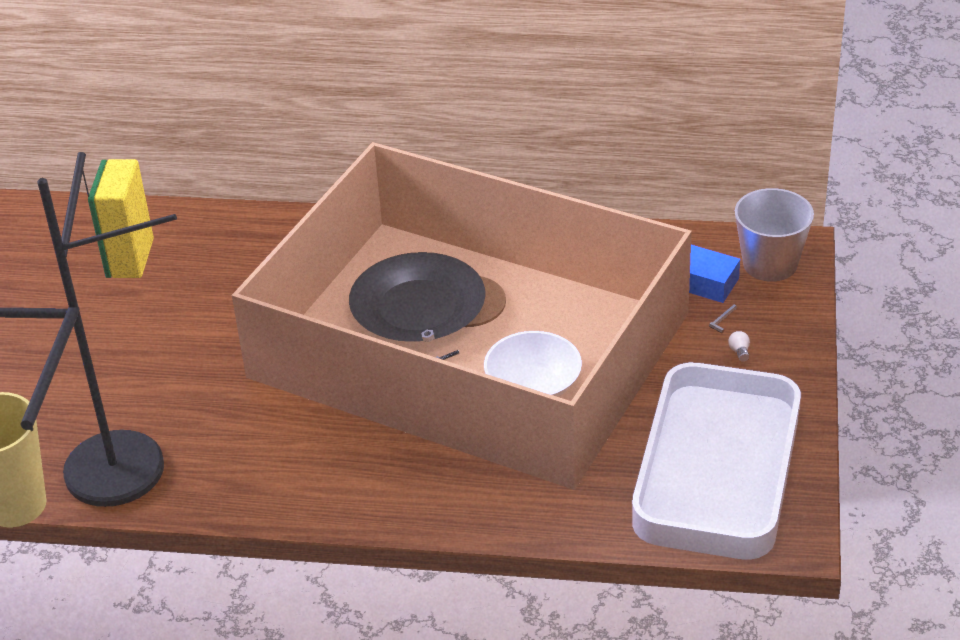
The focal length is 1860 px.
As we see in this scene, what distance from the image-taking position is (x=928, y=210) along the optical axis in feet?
11.73

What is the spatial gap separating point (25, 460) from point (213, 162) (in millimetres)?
1089

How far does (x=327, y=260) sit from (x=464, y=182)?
181 millimetres

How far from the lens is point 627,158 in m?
2.60

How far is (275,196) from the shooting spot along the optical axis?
2726mm

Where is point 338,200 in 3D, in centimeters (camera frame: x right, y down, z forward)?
(-16.1, -13.6, 212.0)

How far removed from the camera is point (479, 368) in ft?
6.70

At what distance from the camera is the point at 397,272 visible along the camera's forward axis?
2.15m

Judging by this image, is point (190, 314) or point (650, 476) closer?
point (650, 476)

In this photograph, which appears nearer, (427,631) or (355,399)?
(355,399)

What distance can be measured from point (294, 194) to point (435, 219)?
575mm

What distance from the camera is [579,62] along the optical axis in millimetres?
2502

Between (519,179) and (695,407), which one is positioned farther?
(519,179)

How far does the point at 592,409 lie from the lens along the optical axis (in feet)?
6.17

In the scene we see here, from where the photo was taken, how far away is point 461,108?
2.58 meters

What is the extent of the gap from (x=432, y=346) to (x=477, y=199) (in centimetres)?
18.7

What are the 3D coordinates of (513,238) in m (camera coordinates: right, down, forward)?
(0.039, -0.094, 2.149)
